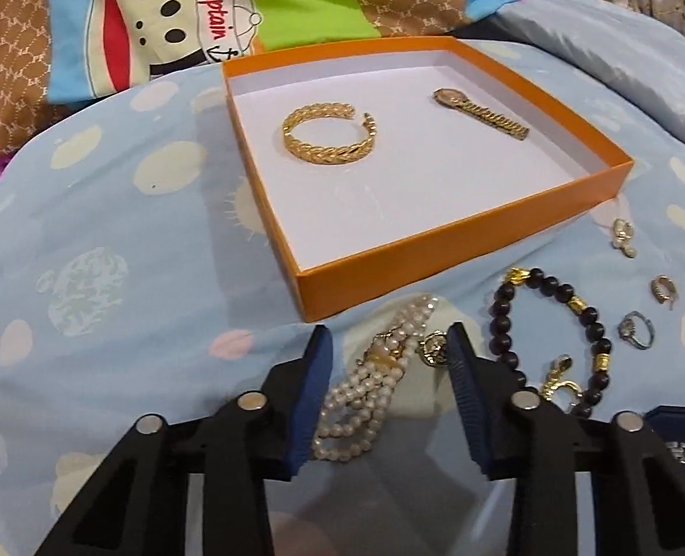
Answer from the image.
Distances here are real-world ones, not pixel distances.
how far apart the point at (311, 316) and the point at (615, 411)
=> ~12.8cm
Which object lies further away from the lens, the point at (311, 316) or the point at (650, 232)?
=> The point at (650, 232)
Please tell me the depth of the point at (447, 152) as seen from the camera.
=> ~19.9cm
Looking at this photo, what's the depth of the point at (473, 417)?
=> ~8.3cm
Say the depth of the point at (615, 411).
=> ~10.7cm
